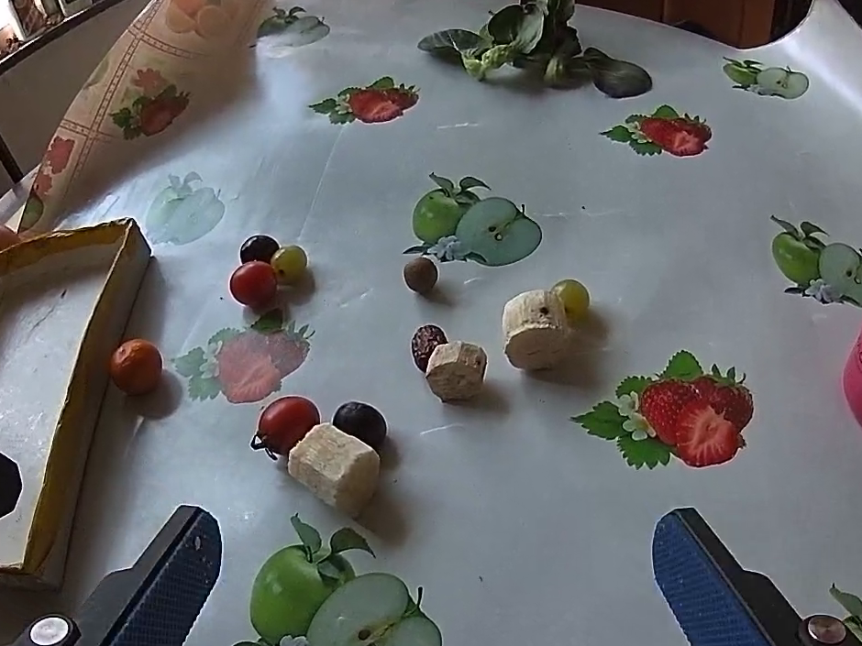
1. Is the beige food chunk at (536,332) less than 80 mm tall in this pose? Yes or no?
Yes.
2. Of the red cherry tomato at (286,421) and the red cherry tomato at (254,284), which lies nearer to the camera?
Weighing the red cherry tomato at (286,421) against the red cherry tomato at (254,284) for camera distance, the nearer is the red cherry tomato at (286,421).
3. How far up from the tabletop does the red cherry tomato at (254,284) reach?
As it sits, the red cherry tomato at (254,284) is 27 mm tall.
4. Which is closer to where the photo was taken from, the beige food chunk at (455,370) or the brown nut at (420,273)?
Of the beige food chunk at (455,370) and the brown nut at (420,273), the lower depth value goes to the beige food chunk.
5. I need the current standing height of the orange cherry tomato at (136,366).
As it sits, the orange cherry tomato at (136,366) is 30 mm tall.
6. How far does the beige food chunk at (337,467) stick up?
The beige food chunk at (337,467) rises 29 mm from the tabletop.
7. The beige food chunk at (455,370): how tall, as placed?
The beige food chunk at (455,370) stands 24 mm high.
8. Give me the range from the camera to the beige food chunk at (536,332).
The distance from the camera to the beige food chunk at (536,332) is 280 mm.
